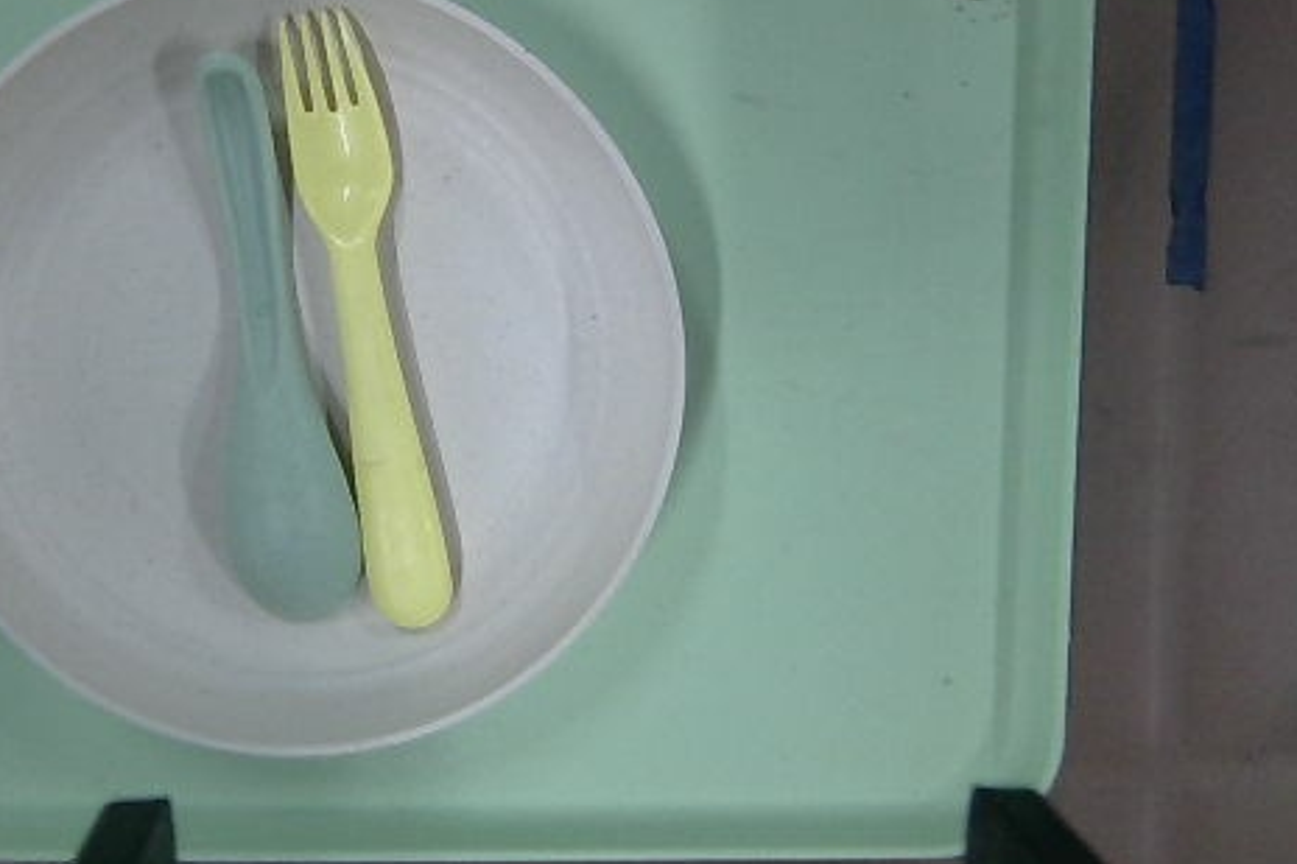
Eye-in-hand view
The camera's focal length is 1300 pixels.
If the image were flipped top to bottom before planning, on which side, right or left, would the plate @ x=60, y=294 appear?
Answer: left
A puck slides from the plate @ x=60, y=294 horizontally toward the right border of the image. Will it go over the image's central vertical line?
Answer: yes
